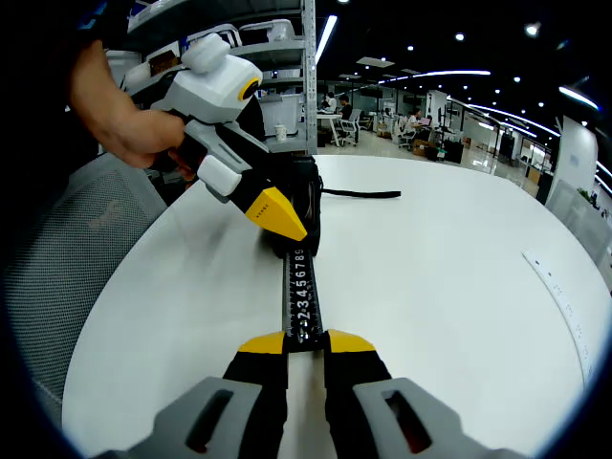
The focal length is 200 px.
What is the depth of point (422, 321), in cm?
13.2
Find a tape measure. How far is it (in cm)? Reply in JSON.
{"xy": [302, 324], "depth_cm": 12.2}
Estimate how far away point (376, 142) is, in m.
4.512
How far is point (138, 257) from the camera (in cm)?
19.5
